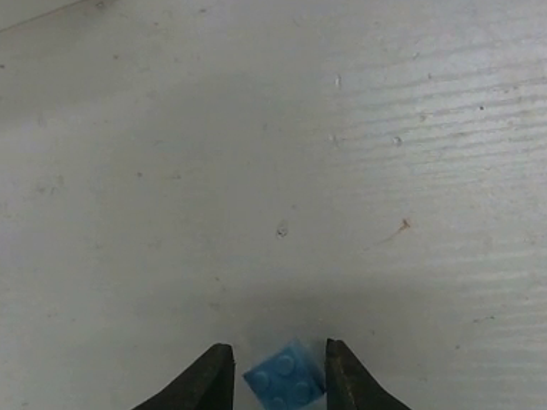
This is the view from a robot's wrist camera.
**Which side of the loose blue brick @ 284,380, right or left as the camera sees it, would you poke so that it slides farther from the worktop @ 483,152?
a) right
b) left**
a)

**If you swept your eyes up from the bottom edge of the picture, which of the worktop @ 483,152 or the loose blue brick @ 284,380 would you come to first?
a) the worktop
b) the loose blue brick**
b)

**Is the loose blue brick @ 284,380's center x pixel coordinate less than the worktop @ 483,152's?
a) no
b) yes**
b)

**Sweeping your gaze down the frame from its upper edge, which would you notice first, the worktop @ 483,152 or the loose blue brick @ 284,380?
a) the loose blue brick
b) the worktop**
b)

